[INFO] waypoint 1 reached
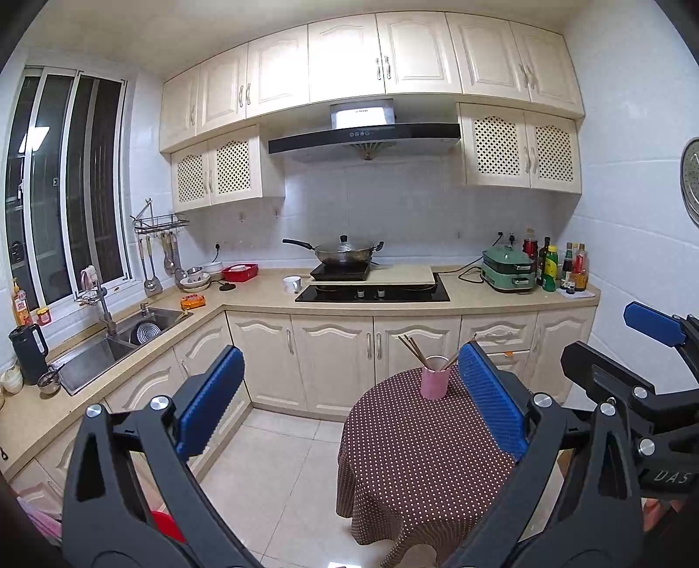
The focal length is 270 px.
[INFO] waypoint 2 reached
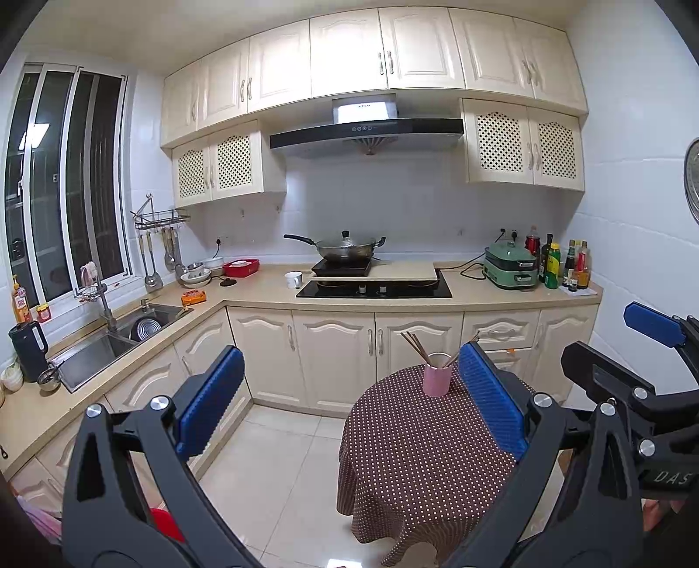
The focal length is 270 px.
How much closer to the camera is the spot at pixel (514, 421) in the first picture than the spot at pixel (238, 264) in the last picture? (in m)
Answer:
1.693
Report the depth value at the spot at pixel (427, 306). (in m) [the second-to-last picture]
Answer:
1.156
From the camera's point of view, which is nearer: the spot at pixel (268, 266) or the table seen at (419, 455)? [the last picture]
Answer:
table seen at (419, 455)
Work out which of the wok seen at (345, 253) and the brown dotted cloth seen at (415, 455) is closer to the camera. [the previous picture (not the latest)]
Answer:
brown dotted cloth
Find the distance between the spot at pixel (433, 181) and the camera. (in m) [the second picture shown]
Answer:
1.511
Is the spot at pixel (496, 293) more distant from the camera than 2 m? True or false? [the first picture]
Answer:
false
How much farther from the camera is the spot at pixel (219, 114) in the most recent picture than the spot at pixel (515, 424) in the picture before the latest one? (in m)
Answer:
1.151
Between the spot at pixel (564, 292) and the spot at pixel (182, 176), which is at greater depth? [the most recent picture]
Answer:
spot at pixel (182, 176)
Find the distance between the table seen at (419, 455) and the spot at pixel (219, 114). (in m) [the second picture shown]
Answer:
1.741
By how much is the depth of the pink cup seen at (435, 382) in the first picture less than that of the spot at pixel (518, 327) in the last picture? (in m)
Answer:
0.401
